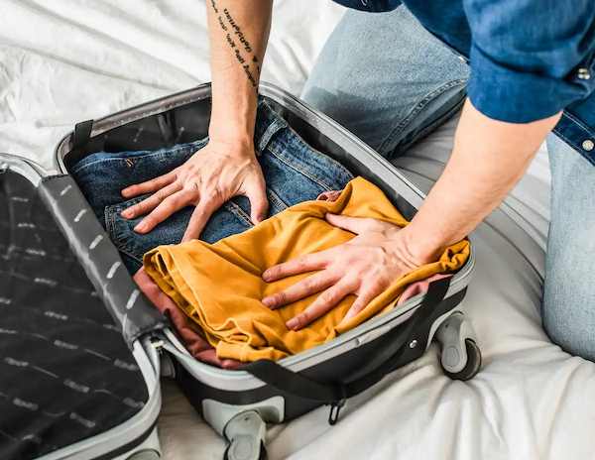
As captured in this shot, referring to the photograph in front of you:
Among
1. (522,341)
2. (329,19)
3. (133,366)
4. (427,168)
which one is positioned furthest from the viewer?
(329,19)

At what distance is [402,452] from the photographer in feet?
2.64

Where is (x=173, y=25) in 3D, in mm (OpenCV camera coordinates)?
(-239, -394, 1363)

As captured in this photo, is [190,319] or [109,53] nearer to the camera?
[190,319]

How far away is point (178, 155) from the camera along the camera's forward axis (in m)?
1.06

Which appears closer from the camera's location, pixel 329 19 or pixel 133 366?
pixel 133 366

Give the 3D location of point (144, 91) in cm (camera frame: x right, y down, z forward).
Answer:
(-27, -24, 125)

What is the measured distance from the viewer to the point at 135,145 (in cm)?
109

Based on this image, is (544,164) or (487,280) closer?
(487,280)

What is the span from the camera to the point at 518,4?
2.02 feet

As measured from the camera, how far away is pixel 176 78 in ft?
4.21

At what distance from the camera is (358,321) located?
80 centimetres

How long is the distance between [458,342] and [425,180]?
34 centimetres

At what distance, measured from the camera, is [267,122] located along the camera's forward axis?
1.08 meters

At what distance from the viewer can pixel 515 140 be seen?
70cm

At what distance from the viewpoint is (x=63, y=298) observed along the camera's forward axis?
0.83 metres

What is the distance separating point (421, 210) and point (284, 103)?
36 cm

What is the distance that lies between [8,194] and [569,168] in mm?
755

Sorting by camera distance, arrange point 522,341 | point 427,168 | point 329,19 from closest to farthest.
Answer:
1. point 522,341
2. point 427,168
3. point 329,19

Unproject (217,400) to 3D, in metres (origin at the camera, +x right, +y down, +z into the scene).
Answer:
(-0.08, 0.18, 0.75)

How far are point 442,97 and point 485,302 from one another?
0.37 meters

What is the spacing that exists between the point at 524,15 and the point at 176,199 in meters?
0.53

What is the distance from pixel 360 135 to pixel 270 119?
19 centimetres
